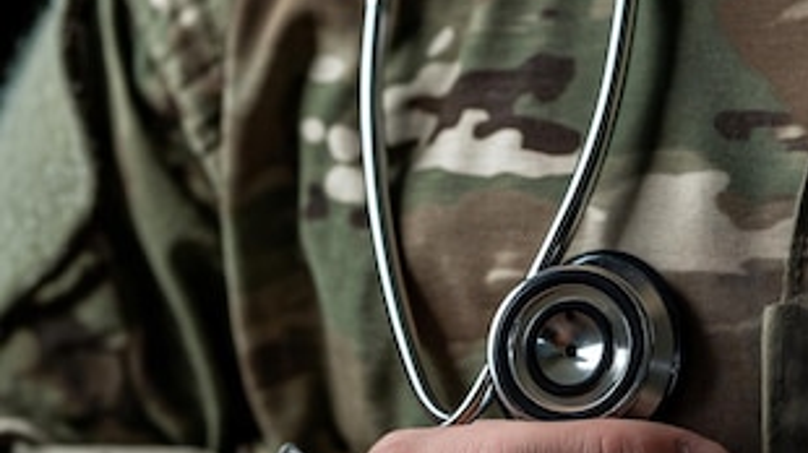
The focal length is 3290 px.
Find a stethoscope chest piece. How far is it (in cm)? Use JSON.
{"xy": [585, 342], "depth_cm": 80.6}
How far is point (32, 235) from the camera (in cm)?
91.2
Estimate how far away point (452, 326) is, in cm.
84.9
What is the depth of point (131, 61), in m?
0.919
